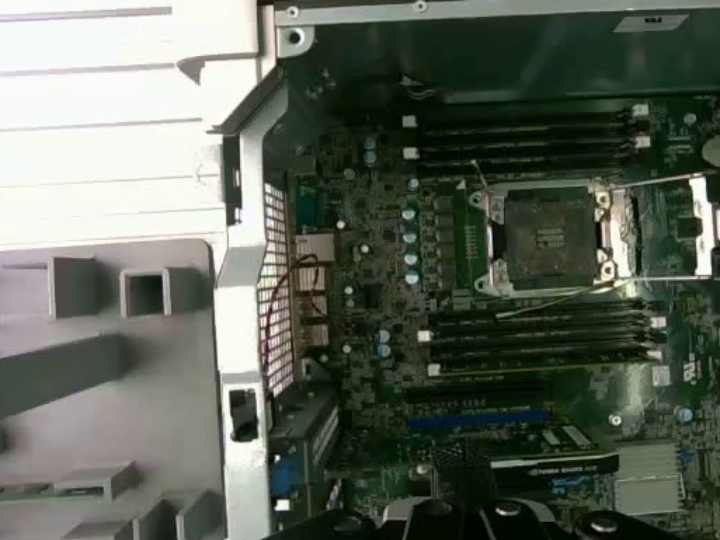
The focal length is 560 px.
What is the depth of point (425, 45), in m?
0.251
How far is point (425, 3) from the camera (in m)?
0.216
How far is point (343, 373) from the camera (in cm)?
36.0
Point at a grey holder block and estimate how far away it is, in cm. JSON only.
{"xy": [176, 523], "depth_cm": 33.3}
